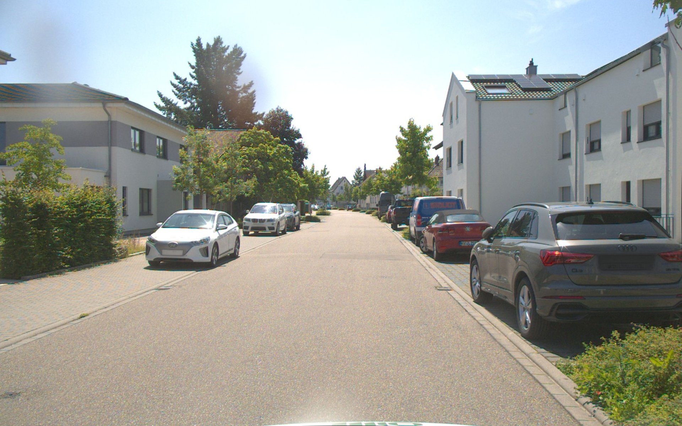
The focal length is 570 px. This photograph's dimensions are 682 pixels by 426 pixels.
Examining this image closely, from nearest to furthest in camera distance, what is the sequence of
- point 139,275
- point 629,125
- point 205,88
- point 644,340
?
point 644,340
point 139,275
point 629,125
point 205,88

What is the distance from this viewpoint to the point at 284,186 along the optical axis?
50.0m

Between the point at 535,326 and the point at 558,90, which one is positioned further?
the point at 558,90

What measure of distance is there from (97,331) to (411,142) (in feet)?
73.3

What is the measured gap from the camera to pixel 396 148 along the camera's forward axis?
2817cm

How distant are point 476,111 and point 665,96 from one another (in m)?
12.8

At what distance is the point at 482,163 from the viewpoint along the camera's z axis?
3323 centimetres

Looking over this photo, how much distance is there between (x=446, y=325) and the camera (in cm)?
780

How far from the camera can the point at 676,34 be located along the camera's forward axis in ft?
13.8

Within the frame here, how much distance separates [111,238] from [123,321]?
9.16m

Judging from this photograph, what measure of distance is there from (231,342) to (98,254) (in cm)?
1034

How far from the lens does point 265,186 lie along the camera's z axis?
49572 mm

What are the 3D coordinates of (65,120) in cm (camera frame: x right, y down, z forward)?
(-1389, -421, 2839)

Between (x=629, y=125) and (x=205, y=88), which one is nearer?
(x=629, y=125)

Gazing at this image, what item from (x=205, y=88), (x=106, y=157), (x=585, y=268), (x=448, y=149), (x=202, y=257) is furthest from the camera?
(x=205, y=88)

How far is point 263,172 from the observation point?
4828 centimetres

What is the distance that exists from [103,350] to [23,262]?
7190 millimetres

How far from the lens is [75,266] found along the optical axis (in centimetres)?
1442

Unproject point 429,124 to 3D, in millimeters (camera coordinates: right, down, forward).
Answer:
(4160, -4039, 28609)

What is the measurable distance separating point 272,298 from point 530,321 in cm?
462

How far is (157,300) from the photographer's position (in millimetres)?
10327

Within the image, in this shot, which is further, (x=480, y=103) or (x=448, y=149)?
(x=448, y=149)

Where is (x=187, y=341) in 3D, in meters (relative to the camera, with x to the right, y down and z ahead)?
(-1.93, 1.53, 6.94)
